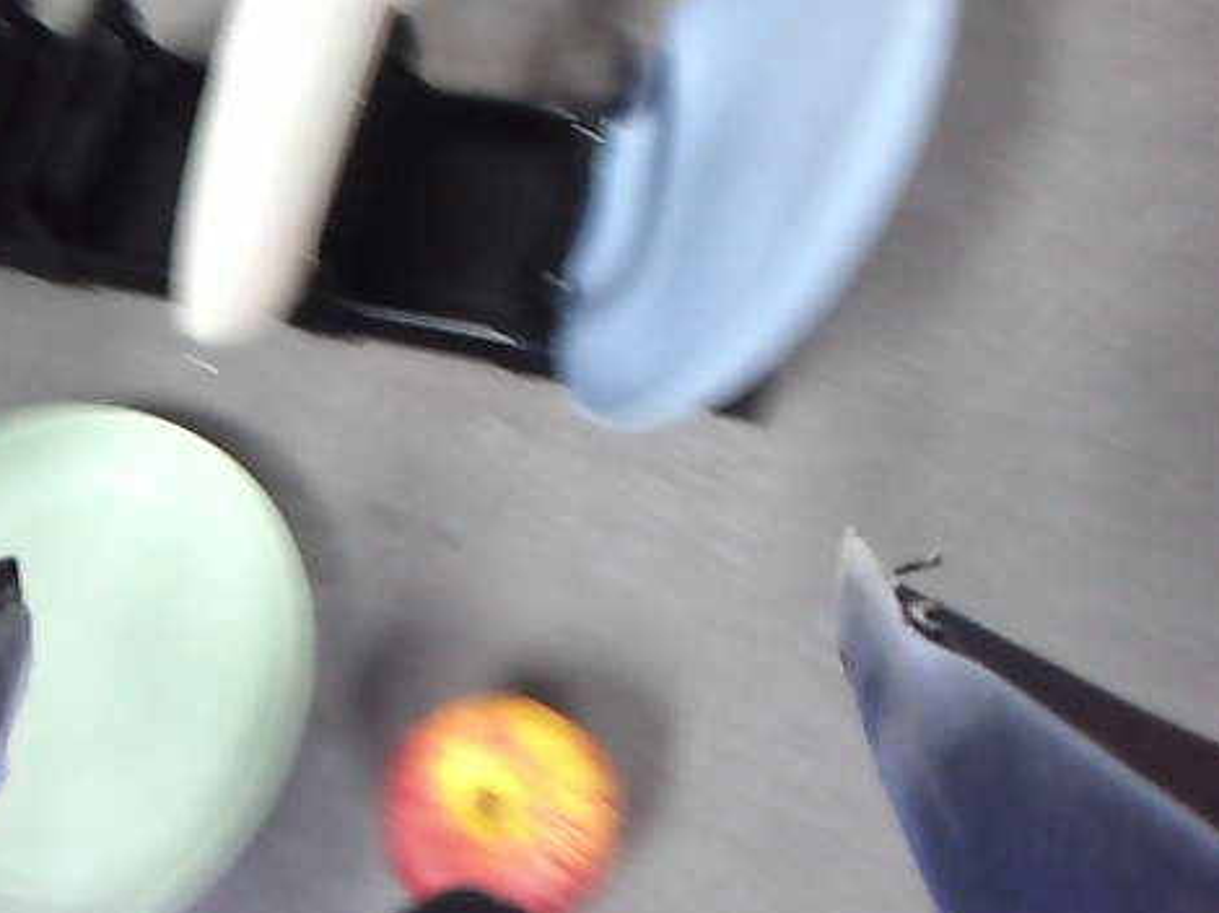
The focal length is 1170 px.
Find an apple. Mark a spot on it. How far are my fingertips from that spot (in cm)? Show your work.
Where the fingertips would meet: at (444, 592), depth ≈ 13.4 cm
Apple: at (504, 792), depth ≈ 35.2 cm
Forward = object depth - fingertip depth = 35.2 - 13.4 = 21.8 cm
Right of the fingertips ≈ 1.8 cm
Down from the fingertips ≈ 10.2 cm
Distance = sqrt(forward^2 + right^2 + down^2) = sqrt(21.8^2 + 1.8^2 + 10.2^2) = 24.1 cm
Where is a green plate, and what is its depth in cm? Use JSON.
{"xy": [156, 732], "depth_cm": 43.1}
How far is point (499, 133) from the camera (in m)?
0.493
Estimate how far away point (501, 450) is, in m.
0.452
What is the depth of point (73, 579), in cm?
46.3
